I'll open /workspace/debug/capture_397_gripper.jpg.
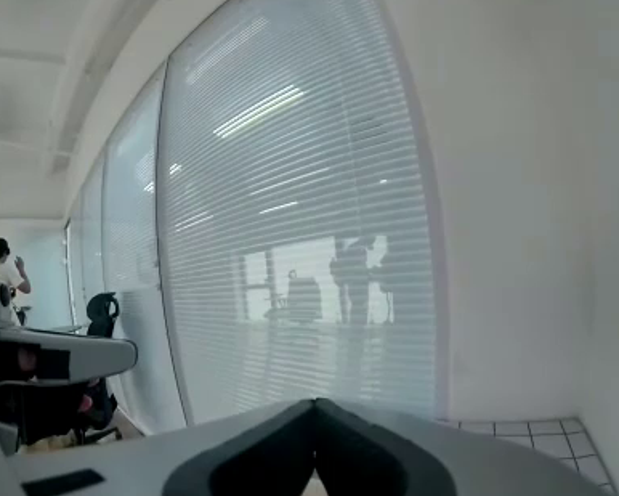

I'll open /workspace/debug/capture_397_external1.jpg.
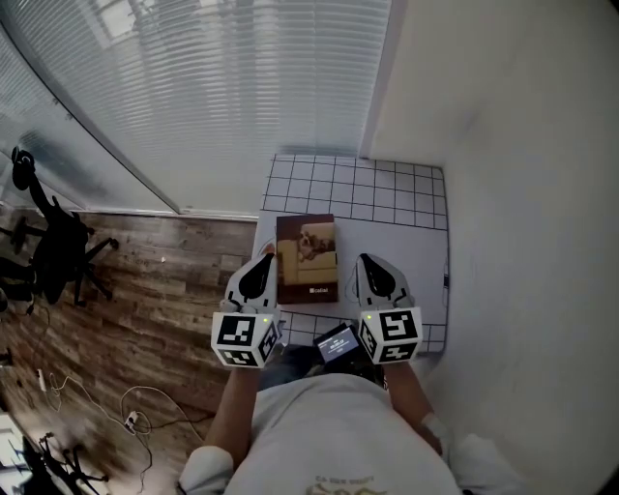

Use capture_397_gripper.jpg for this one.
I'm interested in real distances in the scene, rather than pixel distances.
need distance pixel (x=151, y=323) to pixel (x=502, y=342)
133.8 cm.
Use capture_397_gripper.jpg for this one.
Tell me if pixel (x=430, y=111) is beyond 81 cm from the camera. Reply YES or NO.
NO.
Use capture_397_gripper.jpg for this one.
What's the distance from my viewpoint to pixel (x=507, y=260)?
34.8 cm.
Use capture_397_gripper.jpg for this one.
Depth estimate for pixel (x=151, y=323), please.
103.2 cm.
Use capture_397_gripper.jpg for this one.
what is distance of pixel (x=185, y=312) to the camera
86.9 cm.
